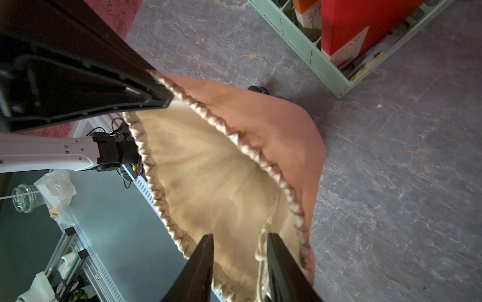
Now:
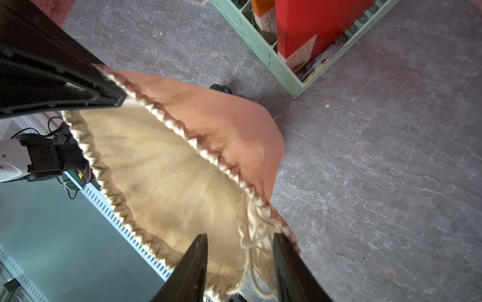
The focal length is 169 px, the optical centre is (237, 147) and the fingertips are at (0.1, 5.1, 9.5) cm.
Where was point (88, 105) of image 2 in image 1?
[142, 106]
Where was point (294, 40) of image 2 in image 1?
[342, 34]
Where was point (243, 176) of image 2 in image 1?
[284, 175]
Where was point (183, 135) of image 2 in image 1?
[224, 131]
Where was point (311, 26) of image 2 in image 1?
[363, 17]
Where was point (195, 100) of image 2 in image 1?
[234, 101]
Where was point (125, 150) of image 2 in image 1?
[173, 148]
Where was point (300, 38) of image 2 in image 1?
[349, 31]
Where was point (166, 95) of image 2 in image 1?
[207, 97]
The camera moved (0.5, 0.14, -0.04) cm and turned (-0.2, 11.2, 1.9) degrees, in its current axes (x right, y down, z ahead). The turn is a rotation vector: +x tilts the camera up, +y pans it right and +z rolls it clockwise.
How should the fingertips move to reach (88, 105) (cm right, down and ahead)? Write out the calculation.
In image 1: (142, 106)
Lens distortion: small
Corrected for the turn = (142, 106) rotated by (0.2, -11.2, -1.9) degrees = (91, 103)
Shift in x = 91 − 88 = 3 px, too small to triangulate
Depth by eye ≈ 9.9 cm
Right of the camera ≈ -8.7 cm
Down from the camera ≈ -2.3 cm
Offset = (right, down, depth) − fingertips = (-8.7, -2.3, 9.9) − (0.1, 5.1, 9.5) = (-8.8, -7.4, 0.4) cm
Between the fingers? no
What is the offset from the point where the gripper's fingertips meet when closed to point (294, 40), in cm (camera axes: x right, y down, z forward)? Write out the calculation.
In image 1: (342, 34)
Lens distortion: small
Corrected for the turn = (342, 34) rotated by (0.2, -11.2, -1.9) degrees = (298, 41)
Shift in x = 298 − 294 = 4 px, too small to triangulate
Depth by eye ≈ 23.7 cm
Right of the camera ≈ 8.0 cm
Down from the camera ≈ -14.0 cm
Offset = (right, down, depth) − fingertips = (8.0, -14.0, 23.7) − (0.1, 5.1, 9.5) = (7.9, -19.1, 14.2) cm
Between the fingers? no
